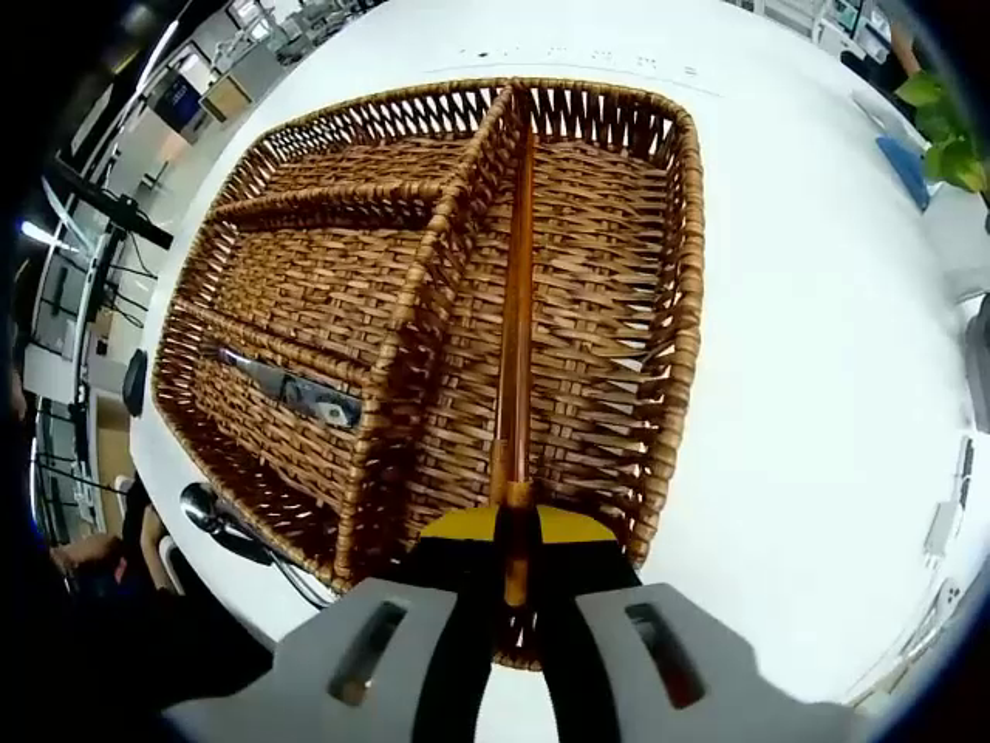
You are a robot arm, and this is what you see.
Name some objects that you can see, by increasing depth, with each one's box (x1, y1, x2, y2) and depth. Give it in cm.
metal utility knife: [218, 347, 362, 429]; 15.2 cm
brown wicker basket: [153, 79, 704, 590]; 17.2 cm

